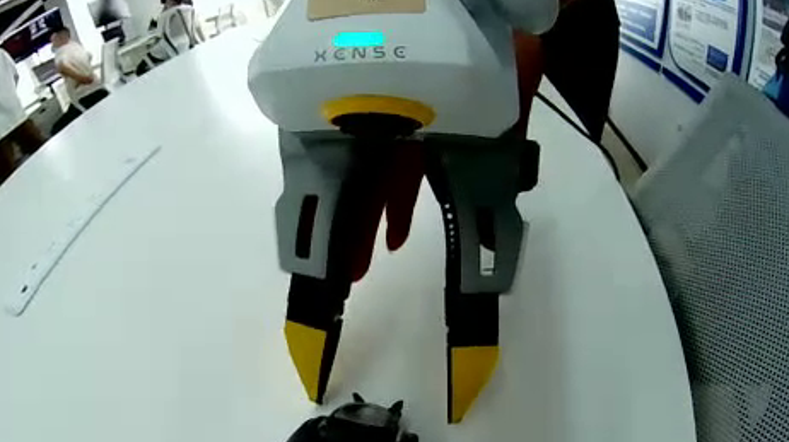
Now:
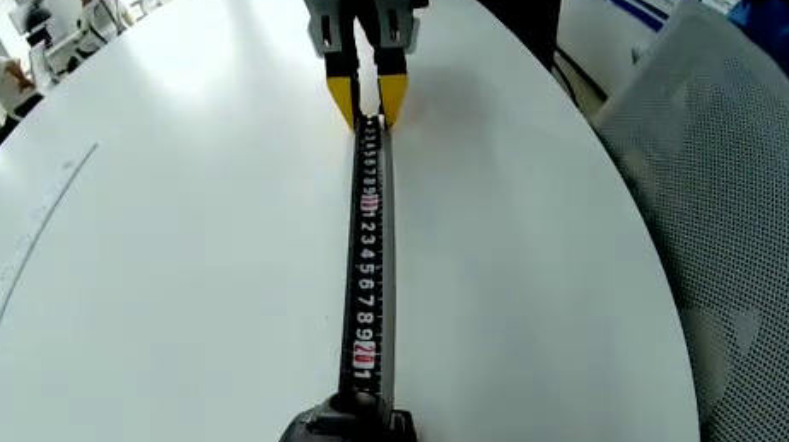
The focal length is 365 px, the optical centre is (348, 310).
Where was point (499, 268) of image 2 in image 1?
[524, 319]
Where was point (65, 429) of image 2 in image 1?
[81, 402]
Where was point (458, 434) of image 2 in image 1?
out of view
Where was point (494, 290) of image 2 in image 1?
[516, 339]
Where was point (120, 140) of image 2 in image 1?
[181, 149]
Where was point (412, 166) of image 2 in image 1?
hidden
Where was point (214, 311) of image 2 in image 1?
[250, 320]
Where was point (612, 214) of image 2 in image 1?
[637, 280]
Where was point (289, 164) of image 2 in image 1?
hidden
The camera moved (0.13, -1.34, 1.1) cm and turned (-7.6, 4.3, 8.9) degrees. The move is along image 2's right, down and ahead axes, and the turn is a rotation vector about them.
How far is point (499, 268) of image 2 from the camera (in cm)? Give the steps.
In image 1: (524, 319)
Lens distortion: too large to triangulate
Depth by eye ≈ 20.6 cm
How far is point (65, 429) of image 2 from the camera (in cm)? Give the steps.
In image 1: (81, 402)
Lens distortion: too large to triangulate
Depth by eye ≈ 18.8 cm
